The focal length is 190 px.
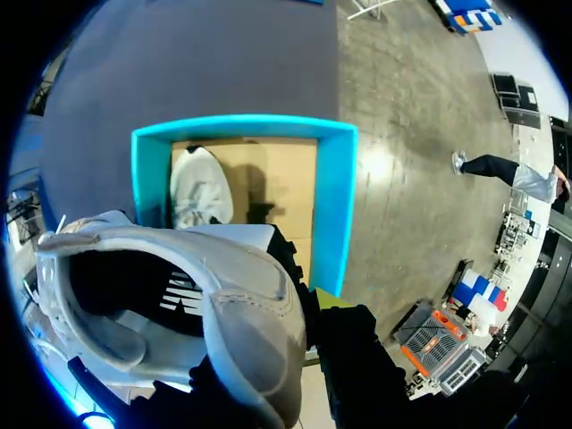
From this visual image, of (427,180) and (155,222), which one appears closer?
(155,222)

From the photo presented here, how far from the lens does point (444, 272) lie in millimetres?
2304

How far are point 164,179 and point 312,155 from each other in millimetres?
283

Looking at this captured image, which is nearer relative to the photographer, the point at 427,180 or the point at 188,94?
the point at 188,94

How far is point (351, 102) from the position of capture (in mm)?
1090

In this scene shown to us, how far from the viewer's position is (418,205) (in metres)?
1.583

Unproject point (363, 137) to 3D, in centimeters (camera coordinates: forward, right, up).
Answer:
(119.8, 46.3, 59.0)

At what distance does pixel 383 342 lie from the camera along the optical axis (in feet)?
8.046

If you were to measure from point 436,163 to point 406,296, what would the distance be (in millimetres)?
1708

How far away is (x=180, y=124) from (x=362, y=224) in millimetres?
1434

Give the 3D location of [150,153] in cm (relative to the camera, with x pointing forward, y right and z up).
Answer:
(19.6, -21.2, 9.6)

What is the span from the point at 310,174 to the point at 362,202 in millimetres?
1105

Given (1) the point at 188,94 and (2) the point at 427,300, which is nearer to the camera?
(1) the point at 188,94

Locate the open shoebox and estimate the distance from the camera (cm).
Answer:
(335, 197), 29.8 cm

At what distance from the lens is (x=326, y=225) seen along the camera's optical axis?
339 mm

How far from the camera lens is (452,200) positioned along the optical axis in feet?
5.838

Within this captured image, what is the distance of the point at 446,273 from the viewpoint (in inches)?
92.23

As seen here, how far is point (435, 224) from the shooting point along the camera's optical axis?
1787 mm
